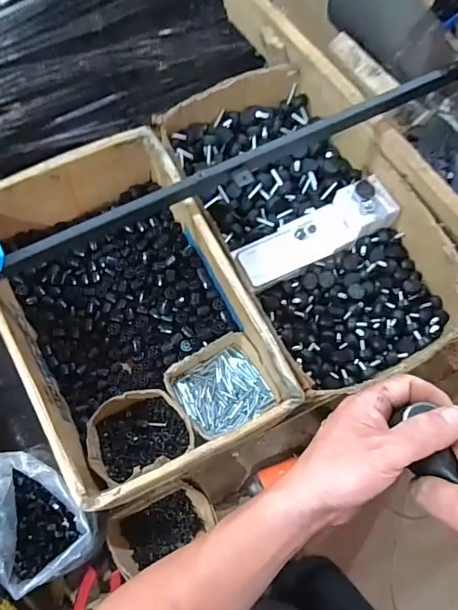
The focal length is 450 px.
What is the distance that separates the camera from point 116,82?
4.726 feet

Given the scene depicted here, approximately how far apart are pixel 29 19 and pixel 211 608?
1374 millimetres

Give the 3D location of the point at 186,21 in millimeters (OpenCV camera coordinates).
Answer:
(-126, -752, 1372)

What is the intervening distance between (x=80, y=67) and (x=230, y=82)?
0.685 meters

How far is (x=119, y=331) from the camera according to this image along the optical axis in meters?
0.792

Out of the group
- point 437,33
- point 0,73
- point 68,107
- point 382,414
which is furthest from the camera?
point 68,107

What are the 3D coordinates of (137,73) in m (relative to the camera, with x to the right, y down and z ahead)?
(-0.282, -0.664, 1.455)

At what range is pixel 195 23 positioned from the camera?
4.551ft

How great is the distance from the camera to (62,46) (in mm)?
1292

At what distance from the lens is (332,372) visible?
2.508 ft

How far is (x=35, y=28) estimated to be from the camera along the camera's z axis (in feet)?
4.030

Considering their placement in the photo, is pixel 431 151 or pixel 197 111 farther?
pixel 197 111

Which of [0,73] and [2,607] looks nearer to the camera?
[2,607]

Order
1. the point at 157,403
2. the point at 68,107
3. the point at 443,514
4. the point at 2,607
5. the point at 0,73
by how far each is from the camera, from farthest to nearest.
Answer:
the point at 68,107
the point at 0,73
the point at 157,403
the point at 2,607
the point at 443,514

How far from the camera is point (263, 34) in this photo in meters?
0.927

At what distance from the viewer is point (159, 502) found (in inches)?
28.56

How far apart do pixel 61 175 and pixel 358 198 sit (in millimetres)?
506

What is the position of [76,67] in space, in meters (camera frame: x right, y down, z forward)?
(-0.435, -0.642, 1.359)

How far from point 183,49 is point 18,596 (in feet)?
4.750

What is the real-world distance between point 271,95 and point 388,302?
450 mm

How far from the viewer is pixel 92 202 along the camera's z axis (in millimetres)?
856

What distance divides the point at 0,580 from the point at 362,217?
0.805m

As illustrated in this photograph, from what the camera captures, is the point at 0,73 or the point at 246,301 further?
the point at 0,73
